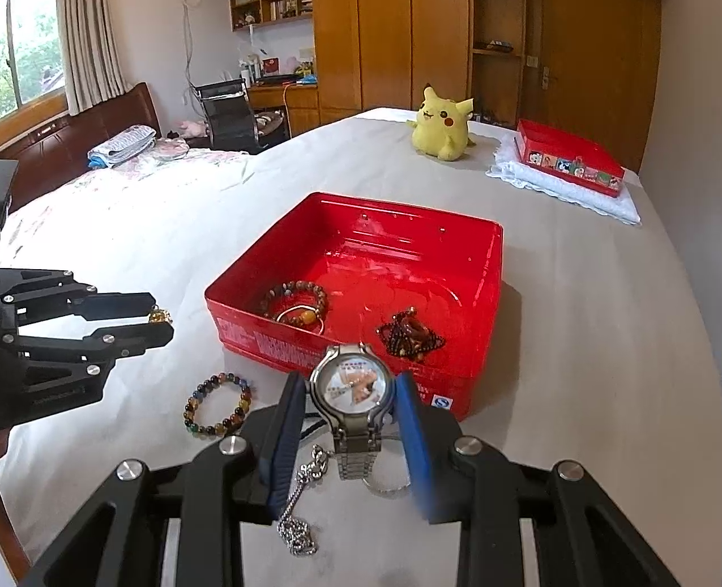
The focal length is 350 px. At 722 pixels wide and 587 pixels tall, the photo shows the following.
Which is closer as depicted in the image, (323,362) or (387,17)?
(323,362)

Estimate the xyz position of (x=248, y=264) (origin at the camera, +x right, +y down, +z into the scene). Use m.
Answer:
(-0.118, -0.030, 0.351)

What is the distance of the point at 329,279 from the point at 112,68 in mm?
2718

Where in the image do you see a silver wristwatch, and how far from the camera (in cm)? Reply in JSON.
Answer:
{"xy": [353, 385], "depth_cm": 12.0}

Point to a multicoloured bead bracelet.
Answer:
(218,404)

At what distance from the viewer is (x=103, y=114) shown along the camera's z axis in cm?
175.7

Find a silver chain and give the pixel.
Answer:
[297, 534]

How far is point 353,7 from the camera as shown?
1.72 m

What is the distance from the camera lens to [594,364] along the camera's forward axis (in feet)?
0.99

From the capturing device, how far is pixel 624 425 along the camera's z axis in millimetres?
243

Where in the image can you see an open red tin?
(483,288)

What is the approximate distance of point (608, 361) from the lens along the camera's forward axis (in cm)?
30.2

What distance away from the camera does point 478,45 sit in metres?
1.67

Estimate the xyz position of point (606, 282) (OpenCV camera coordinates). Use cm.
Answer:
(34.6, -1.6, 40.1)

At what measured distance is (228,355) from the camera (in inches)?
12.79

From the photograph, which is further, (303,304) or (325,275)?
(325,275)

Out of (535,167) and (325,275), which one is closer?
(325,275)

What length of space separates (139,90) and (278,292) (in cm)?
274.0

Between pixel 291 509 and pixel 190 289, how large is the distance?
0.30 meters

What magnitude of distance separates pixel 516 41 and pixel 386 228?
2.12 meters

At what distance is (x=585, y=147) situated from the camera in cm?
68.5
